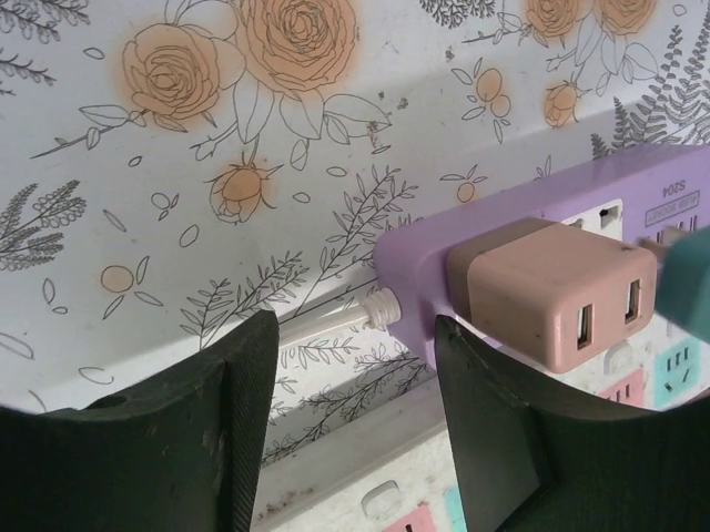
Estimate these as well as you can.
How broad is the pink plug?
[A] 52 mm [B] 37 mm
[A] 52 mm
